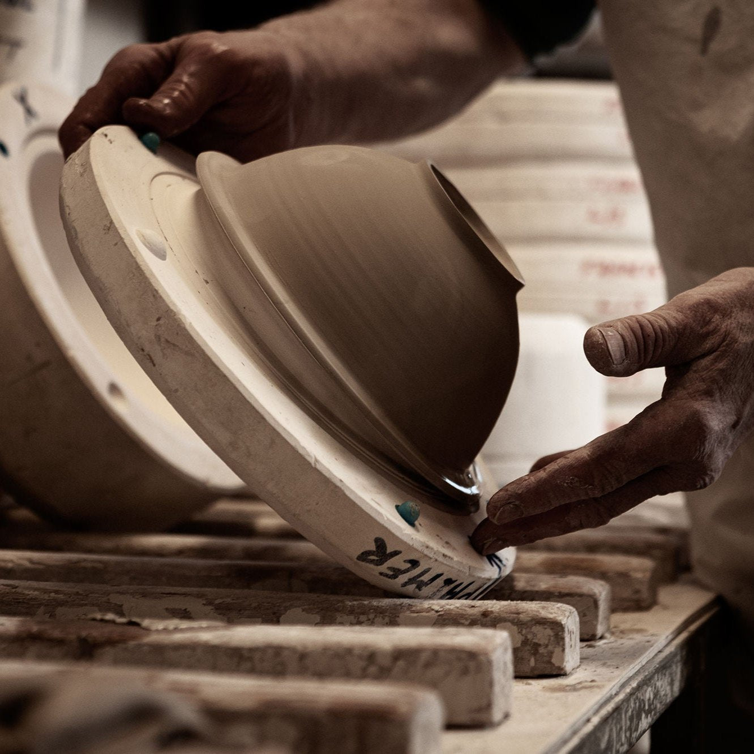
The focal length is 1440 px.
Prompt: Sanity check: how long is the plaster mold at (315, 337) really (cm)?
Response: ~27.0 centimeters.

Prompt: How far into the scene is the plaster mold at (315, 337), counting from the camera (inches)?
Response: ~25.5 inches.

